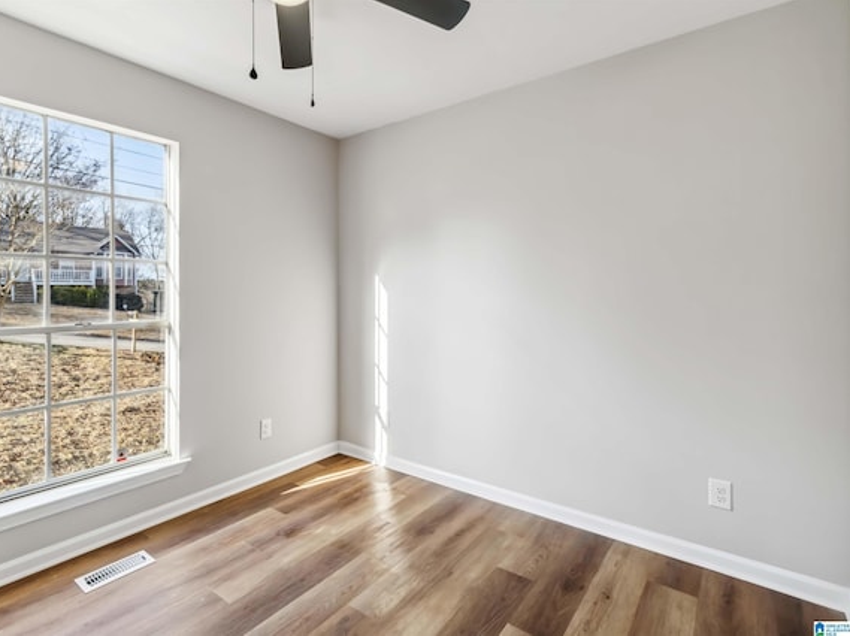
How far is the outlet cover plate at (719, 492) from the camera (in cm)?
215.4
